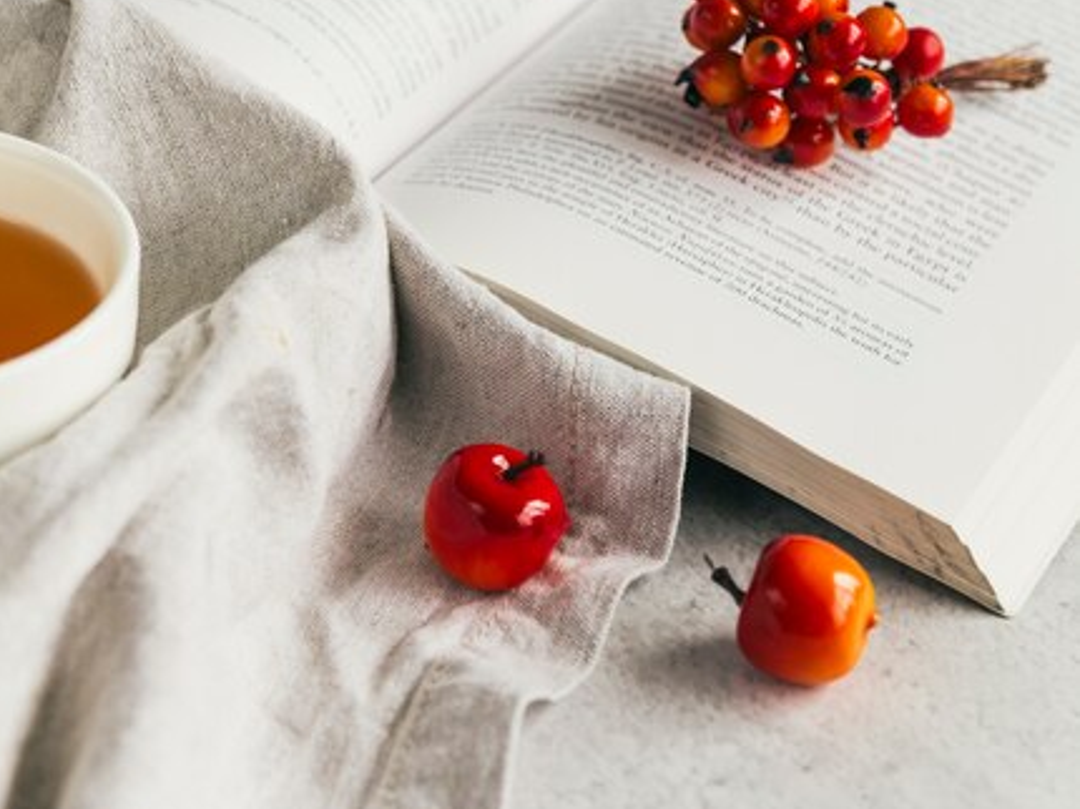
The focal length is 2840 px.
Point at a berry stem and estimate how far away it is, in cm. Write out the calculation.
Position in the image: (995, 71)
Opposite edges: (935, 79), (1046, 66)
Apparent size = √((1046 − 935)² + (79 − 66)²) = 112 px
Physical size ≈ 2.5 cm
Depth = focal length × physical size ÷ apparent size = 2840 × 2.5 ÷ 112 = 63.4 cm
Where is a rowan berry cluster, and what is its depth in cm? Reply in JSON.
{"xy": [804, 59], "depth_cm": 59.6}
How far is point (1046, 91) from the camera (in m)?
0.631
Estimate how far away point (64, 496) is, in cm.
46.4
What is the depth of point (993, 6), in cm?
66.0
